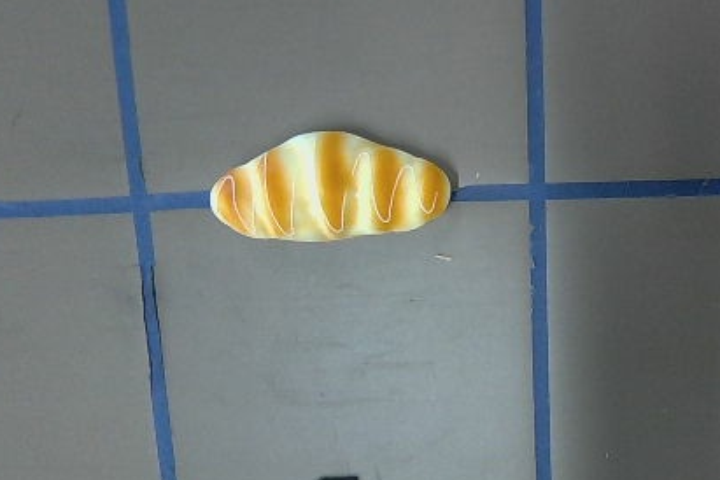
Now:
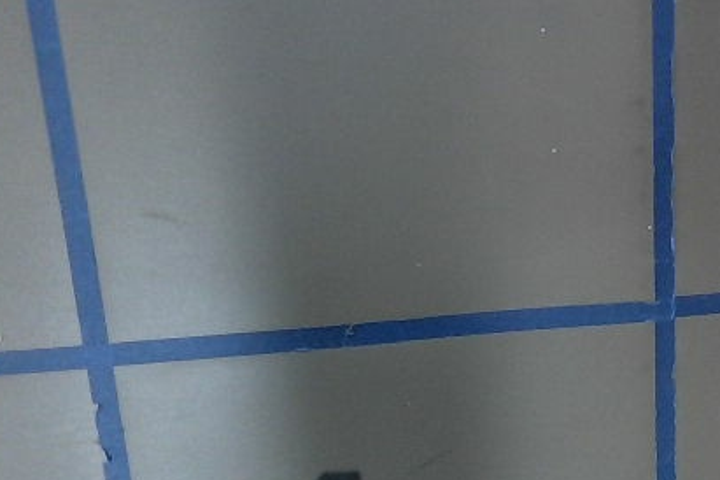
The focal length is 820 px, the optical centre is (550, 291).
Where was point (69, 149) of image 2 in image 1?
[536, 48]
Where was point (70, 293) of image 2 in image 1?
[525, 146]
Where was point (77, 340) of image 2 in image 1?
[525, 179]
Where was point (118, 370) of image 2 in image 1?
[549, 203]
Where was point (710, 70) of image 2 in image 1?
out of view
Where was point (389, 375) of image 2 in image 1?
out of view
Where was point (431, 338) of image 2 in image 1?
out of view
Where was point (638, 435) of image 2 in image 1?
out of view
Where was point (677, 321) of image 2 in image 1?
out of view
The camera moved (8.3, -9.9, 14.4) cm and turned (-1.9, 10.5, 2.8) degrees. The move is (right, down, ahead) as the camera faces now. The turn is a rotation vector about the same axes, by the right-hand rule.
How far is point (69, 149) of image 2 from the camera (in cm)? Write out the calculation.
Match in image 1: (536, 48)
Lens distortion: small
With the camera's turn undone = (536, 48) rotated by (1.9, -10.5, -2.8) degrees = (369, 17)
Shift in x = 369 - 69 = 300 px
Pixels from centre = 369 - 550 = -181 px
Depth = (focal length × move right - pixels from centre × move ahead) / shift = (820 × 8.3 - (-181) × 14.4) / 300 = (6806 - (-2606.4)) / 300 = 9412.4 / 300 = 31.4 cm
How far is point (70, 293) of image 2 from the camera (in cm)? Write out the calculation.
Match in image 1: (525, 146)
Lens distortion: small
With the camera's turn undone = (525, 146) rotated by (1.9, -10.5, -2.8) degrees = (363, 119)
Shift in x = 363 - 70 = 293 px
Pixels from centre = 363 - 550 = -187 px
Depth = (focal length × move right - pixels from centre × move ahead) / shift = (820 × 8.3 - (-187) × 14.4) / 293 = (6806 - (-2692.8)) / 293 = 9498.8 / 293 = 32.4 cm
